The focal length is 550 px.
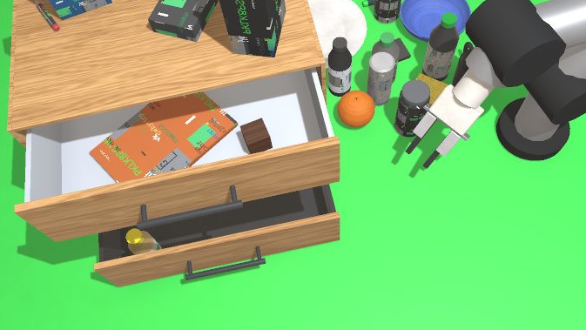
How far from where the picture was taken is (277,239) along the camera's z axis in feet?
3.38

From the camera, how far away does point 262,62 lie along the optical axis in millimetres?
808

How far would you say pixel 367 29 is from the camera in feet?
4.42

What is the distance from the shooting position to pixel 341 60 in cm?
115.4

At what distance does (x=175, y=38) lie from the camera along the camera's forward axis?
841 millimetres

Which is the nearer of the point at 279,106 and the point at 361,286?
the point at 279,106

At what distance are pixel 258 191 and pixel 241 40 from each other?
0.23 m

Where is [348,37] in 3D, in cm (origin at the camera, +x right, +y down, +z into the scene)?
(13.4, -30.7, 132.9)

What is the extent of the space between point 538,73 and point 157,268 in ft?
2.48

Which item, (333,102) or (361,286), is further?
(333,102)

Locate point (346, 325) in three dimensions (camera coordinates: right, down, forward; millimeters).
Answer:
(102, 302, 1037)

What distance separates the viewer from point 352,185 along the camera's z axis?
3.821ft

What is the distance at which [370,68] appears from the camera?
1.14 m

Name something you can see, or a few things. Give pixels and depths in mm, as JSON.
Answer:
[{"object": "pen", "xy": [47, 16], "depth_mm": 870}, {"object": "box", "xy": [184, 10], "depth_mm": 826}, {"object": "bottle", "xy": [340, 68], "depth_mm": 1169}, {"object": "cube", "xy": [256, 136], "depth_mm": 864}]

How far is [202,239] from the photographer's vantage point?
3.691ft

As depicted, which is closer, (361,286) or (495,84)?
(495,84)

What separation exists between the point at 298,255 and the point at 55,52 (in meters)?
0.58

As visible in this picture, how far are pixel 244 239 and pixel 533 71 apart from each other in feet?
1.85
